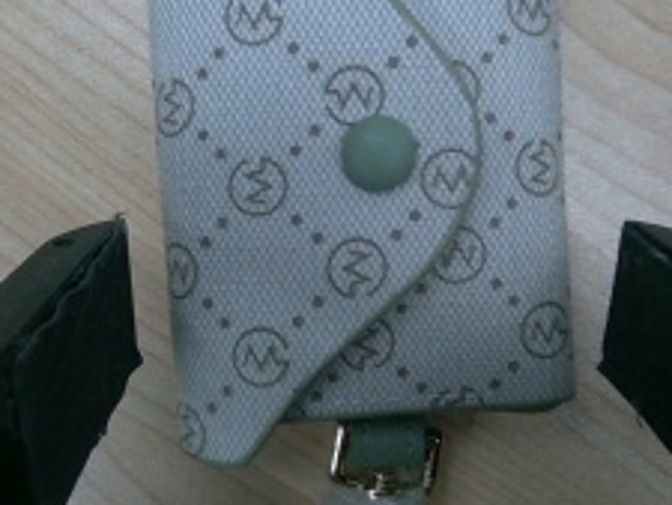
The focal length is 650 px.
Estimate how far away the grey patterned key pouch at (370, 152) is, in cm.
9.8
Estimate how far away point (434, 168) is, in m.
0.090
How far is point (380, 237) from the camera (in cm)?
9.1
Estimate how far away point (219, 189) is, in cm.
9.3
